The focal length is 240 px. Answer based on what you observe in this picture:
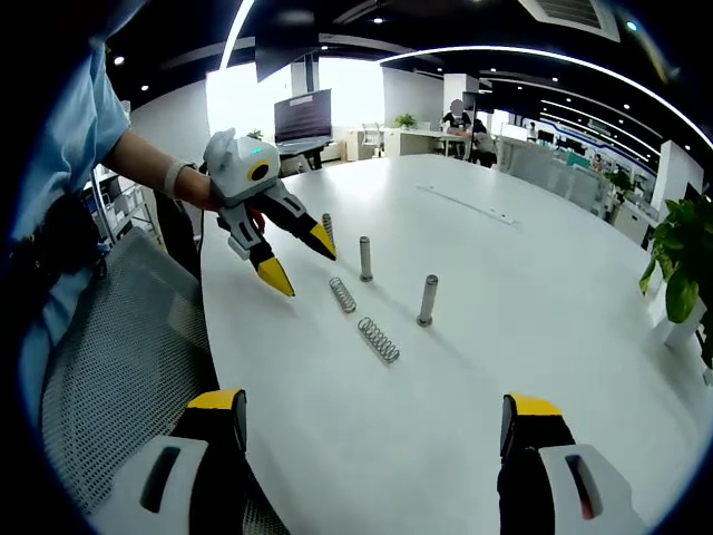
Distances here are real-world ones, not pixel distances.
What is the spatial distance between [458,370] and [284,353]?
0.553 feet

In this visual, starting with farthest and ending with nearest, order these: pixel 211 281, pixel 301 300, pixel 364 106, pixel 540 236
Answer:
pixel 364 106
pixel 540 236
pixel 211 281
pixel 301 300

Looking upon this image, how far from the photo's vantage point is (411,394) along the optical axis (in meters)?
0.184

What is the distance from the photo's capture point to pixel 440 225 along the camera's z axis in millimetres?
425

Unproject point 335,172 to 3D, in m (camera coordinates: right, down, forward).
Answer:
(-0.112, -0.410, 0.806)

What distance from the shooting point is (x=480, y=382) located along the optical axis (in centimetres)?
18.4

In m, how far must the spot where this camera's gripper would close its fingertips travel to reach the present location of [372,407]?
0.065

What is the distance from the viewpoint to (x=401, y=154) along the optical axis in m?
3.239

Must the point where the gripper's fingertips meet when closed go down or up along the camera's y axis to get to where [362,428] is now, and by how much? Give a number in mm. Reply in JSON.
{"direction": "down", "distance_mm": 53}

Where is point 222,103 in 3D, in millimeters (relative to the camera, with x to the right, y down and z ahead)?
(-2292, -2862, 2408)

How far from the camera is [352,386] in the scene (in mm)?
192

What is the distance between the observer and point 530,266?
0.318 metres

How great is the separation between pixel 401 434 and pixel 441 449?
35mm

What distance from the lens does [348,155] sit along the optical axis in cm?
408.2

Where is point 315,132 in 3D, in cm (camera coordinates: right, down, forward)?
(-22.0, -66.1, 87.0)

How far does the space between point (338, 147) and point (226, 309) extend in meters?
4.534

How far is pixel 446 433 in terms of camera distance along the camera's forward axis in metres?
0.153

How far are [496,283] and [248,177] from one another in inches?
12.97

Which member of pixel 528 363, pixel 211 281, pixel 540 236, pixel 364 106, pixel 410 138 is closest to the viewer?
pixel 528 363

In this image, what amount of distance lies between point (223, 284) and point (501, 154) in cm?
180.0

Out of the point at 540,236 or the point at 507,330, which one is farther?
the point at 540,236

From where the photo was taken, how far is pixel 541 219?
0.478 meters

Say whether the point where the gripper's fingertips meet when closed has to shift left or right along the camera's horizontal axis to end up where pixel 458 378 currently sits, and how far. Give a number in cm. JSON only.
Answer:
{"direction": "right", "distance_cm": 8.0}

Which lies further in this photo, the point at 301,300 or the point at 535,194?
the point at 535,194

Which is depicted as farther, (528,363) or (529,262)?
(529,262)

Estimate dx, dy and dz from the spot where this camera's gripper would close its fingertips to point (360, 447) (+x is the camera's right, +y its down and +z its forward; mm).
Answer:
(-8, 64, 23)

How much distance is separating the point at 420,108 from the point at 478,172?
14.089 feet
